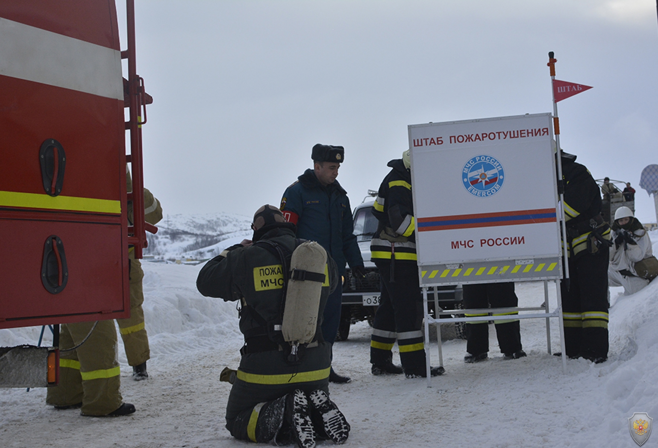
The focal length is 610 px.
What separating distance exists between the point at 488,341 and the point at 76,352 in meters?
4.46

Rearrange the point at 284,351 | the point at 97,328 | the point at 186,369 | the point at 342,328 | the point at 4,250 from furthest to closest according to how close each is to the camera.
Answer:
the point at 342,328 → the point at 186,369 → the point at 97,328 → the point at 284,351 → the point at 4,250

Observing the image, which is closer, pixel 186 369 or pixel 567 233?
pixel 567 233

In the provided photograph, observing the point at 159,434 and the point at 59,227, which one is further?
the point at 159,434

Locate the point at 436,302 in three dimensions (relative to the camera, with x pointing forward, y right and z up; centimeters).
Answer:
(601, 107, -77)

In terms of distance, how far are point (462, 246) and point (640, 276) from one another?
508 centimetres

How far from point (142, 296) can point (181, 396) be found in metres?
1.15

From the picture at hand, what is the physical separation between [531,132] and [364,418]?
272 cm

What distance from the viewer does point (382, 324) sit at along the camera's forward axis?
6.18 meters

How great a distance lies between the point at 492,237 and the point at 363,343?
164 inches

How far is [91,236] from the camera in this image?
3.22 meters

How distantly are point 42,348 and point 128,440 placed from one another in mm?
1284

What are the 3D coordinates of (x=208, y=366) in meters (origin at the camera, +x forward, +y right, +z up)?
(7.06, -1.40, -1.65)

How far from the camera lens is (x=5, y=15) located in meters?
2.93

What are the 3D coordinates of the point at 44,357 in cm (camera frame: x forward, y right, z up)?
(310, -146, -68)

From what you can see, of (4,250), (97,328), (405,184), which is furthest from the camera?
(405,184)

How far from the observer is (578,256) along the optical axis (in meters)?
5.54

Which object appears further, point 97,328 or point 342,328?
point 342,328

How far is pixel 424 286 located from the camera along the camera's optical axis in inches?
207

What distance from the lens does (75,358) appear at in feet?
17.1

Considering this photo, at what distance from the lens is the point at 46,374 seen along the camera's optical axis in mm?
3088

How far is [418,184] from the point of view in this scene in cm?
522

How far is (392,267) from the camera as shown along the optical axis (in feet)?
18.9
